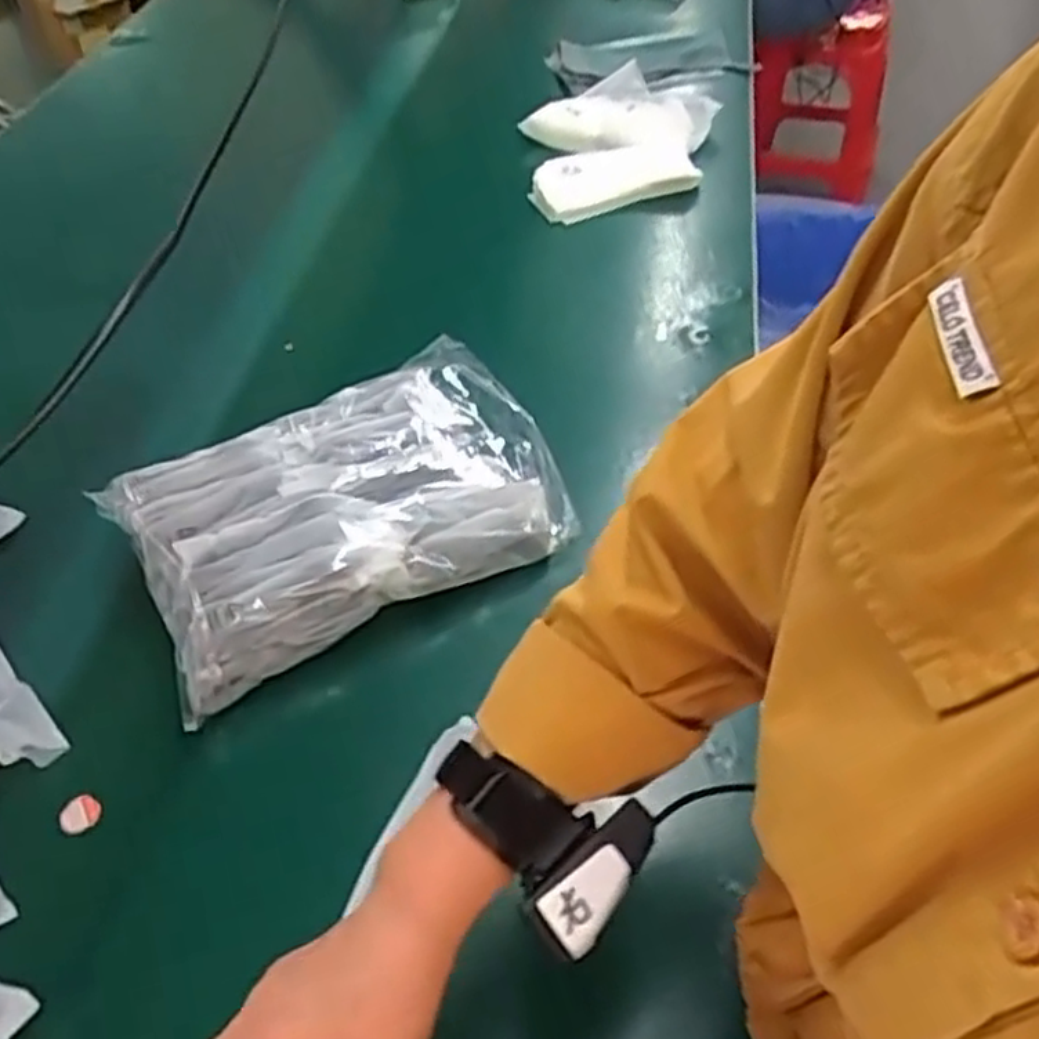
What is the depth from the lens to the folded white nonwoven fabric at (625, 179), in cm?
107.4
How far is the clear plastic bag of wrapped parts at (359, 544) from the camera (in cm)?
71.5
